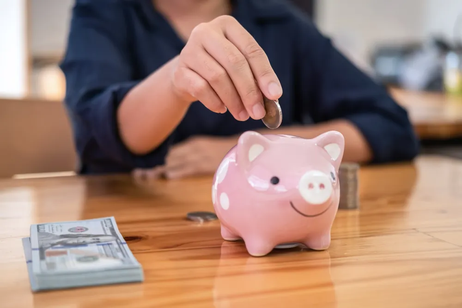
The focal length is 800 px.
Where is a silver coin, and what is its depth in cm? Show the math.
Pixel: (272, 113)
Opposite edges: (270, 99), (274, 129)
Apparent span = sqrt((274 - 270)**2 + (129 - 99)**2) = 30 px
True span ~ 2.4 cm
Distance = focal length * true span / apparent span = 800 * 2.4 / 30 = 64.0 cm
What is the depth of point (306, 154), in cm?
61.9
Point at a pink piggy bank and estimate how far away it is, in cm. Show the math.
Pixel: (278, 190)
Opposite edges: (219, 219), (341, 159)
Apparent span = sqrt((341 - 219)**2 + (219 - 159)**2) = 136 px
True span ~ 10.5 cm
Distance = focal length * true span / apparent span = 800 * 10.5 / 136 = 61.8 cm
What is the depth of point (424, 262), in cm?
61.1
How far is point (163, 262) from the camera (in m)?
0.606
